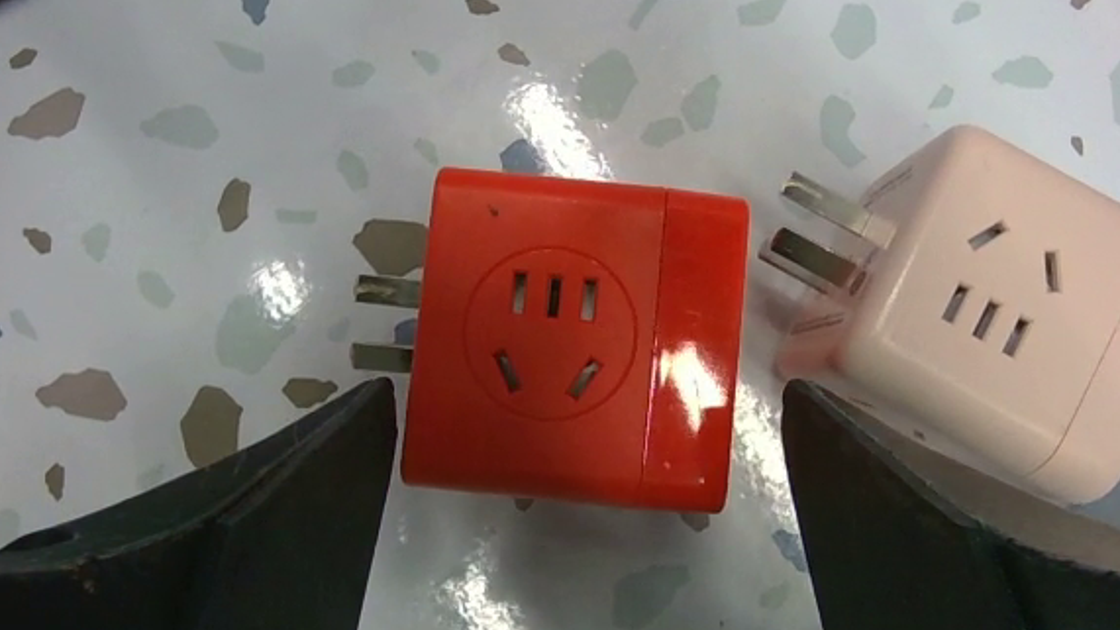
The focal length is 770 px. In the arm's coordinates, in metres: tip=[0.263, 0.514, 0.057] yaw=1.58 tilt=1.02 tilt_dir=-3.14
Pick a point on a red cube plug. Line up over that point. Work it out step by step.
Red cube plug: pixel (575, 352)
Spot straight below the gripper: (586, 399)
Error right in the picture ≈ -0.002 m
Error up in the picture ≈ 0.008 m
Picture right, in the arm's axes = (cos(yaw), sin(yaw)) = (cos(1.58), sin(1.58)) = (-0.009, 1.000)
Picture up, in the arm's axes = (-sin(yaw), cos(yaw)) = (-1.000, -0.009)
Move = error right × picture right + error up × picture up = -0.002 × (-0.009, 1.000) + 0.008 × (-1.000, -0.009) = (-0.008, -0.002) m
Goal = tip + move = (0.263, 0.514) + (-0.008, -0.002) = (0.255, 0.512) m
Distance to move = √((-0.008)² + (-0.002)²) = 0.008 m
Lined up already (within 0.02 m)? 0.008 < 0.02, so yes
